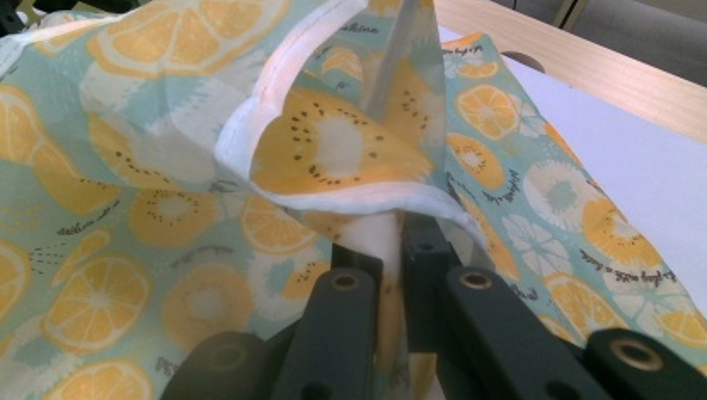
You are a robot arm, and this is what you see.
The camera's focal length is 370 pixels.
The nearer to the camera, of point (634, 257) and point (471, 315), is point (471, 315).
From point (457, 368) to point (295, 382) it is 3.5 cm.
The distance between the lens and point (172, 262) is 19.0 cm.
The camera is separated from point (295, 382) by 4.9 cm.
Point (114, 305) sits 17.7 cm from the camera.
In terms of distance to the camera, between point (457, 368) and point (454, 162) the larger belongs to point (454, 162).
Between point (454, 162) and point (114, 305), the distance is 20.5 cm.
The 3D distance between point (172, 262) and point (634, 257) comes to 24.5 cm.
